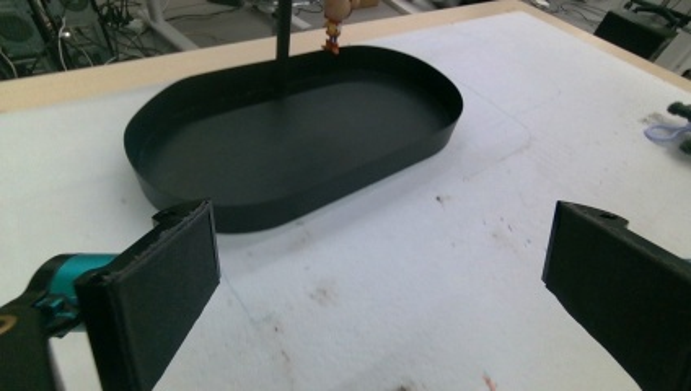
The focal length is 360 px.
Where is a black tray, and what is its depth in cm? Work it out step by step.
Pixel: (268, 136)
Opposite edges: (137, 173), (462, 100)
Span in the image = sqrt((462 - 137)^2 + (173 - 100)^2) = 333 px
Real span: about 29.0 cm
Distance = focal length * real span / span in the image = 360 * 29.0 / 333 = 31.4 cm
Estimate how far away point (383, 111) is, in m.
0.36
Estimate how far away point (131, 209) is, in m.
0.24
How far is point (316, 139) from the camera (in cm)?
31.3
